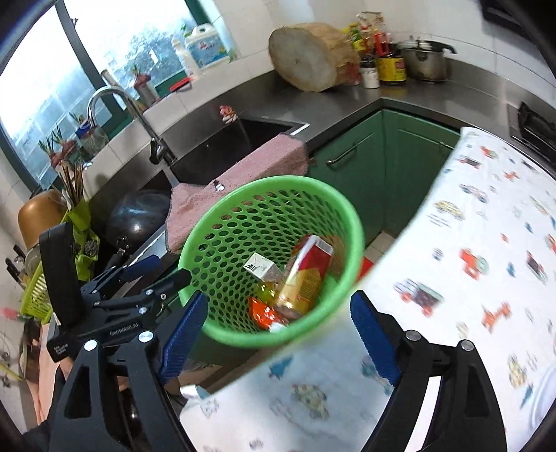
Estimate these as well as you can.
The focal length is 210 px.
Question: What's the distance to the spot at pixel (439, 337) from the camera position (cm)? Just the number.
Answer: 14.8

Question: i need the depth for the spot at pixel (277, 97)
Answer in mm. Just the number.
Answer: 778

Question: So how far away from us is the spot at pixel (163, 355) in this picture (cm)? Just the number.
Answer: 6.6

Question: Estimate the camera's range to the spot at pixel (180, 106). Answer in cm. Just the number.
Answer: 66.1

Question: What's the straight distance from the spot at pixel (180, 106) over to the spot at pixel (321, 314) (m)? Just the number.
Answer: 0.856

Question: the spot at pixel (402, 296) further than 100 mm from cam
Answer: Yes

